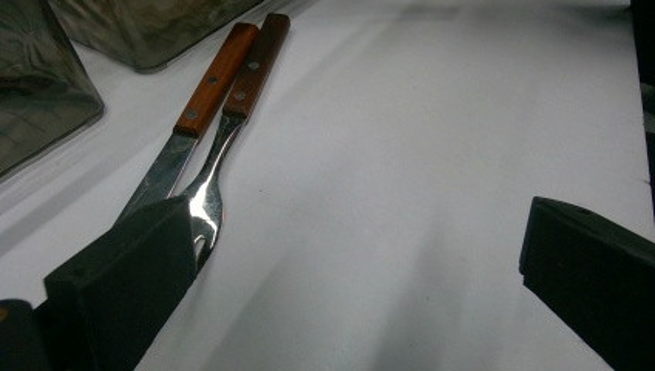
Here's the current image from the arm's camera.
Prompt: ok so the spot at <230, 34> and the spot at <51, 220>, which one is further away from the camera in this shot
Response: The spot at <230, 34> is further.

Prompt: i need the depth for the spot at <416, 61>
Response: About 22.2 centimetres from the camera.

Prompt: Distance of the spot at <152, 268> from camera < 5 centimetres? Answer yes or no.
Response: No.

Prompt: does the spot at <39, 138> sit further than 6 centimetres away from the lens
Answer yes or no.
Response: Yes.

Prompt: How far away does the spot at <335, 81> sit from the point where this was shot?
Response: Close to 20.1 centimetres.

Prompt: Camera distance of the spot at <380, 306>?
Response: Close to 12.5 centimetres.

